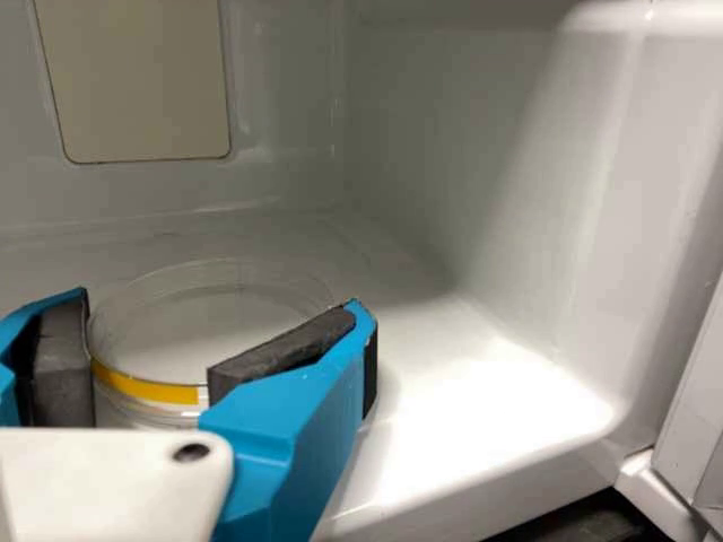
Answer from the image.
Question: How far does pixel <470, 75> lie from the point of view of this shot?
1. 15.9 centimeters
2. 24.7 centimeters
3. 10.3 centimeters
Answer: 2

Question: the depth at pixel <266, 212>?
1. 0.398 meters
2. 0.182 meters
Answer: 1

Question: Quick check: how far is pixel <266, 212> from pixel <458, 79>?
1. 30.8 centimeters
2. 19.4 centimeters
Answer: 2

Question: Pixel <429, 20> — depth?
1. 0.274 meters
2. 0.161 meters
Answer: 1

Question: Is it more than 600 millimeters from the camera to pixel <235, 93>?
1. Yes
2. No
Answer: 2

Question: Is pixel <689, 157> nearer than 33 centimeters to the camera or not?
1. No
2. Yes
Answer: 2

